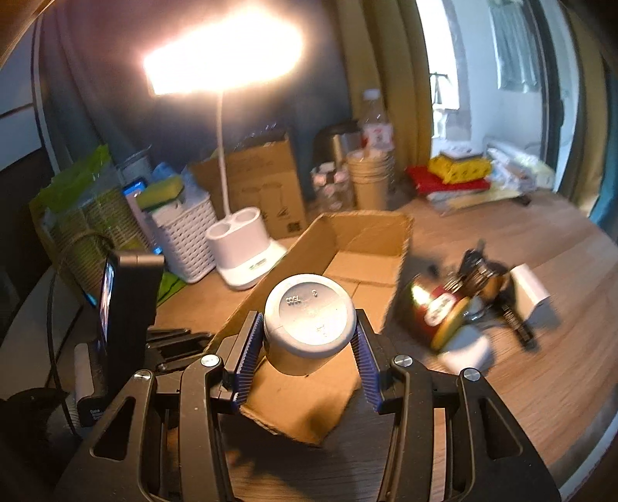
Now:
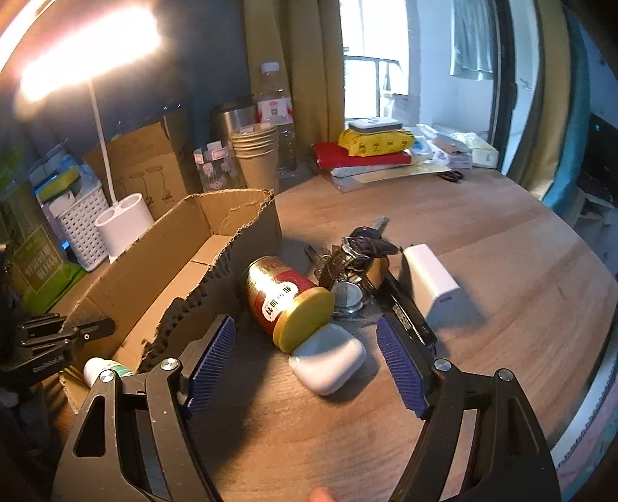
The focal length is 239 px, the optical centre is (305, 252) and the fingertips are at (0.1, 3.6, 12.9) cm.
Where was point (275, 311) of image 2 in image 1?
[439, 317]
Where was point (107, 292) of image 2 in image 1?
[255, 307]
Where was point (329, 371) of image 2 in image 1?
[472, 361]
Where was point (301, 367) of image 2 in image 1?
[451, 359]
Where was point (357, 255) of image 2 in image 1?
[490, 275]
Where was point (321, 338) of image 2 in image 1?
[461, 337]
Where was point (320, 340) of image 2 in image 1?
[460, 338]
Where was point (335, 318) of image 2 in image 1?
[466, 322]
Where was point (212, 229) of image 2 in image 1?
[338, 246]
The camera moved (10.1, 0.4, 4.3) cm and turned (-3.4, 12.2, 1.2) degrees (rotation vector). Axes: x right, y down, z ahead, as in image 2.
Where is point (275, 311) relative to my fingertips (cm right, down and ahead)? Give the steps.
In image 1: (439, 317)
Lens distortion: too large to triangulate
Depth by eye ≈ 15.8 cm
Right of the camera = (x - centre x) · depth / focal length = (275 - 305) · 15.8 / 239 = -2.0 cm
Down from the camera = (y - centre y) · depth / focal length = (311 - 252) · 15.8 / 239 = 3.9 cm
From the fingertips = (right, down, depth) - fingertips = (-2.0, 3.9, 15.8) - (0.1, 3.6, 12.9) = (-2.1, 0.3, 2.9) cm
Between the fingers? no
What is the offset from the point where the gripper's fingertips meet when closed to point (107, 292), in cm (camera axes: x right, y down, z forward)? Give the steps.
In image 1: (255, 307)
Lens distortion: too large to triangulate
Depth by eye ≈ 17.4 cm
Right of the camera ≈ -19.7 cm
Down from the camera ≈ 4.0 cm
From the fingertips = (right, down, depth) - fingertips = (-19.7, 4.0, 17.4) - (0.1, 3.6, 12.9) = (-19.8, 0.4, 4.5) cm
Between the fingers? no
